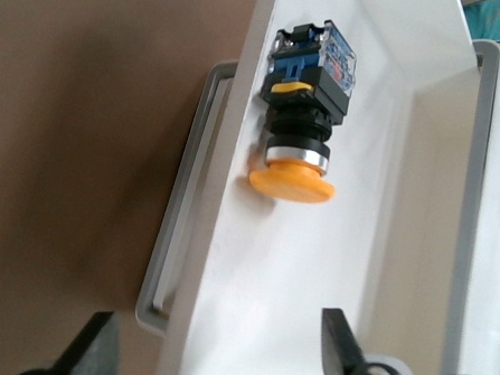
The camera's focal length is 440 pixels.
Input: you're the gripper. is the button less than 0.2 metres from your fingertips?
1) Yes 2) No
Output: 1
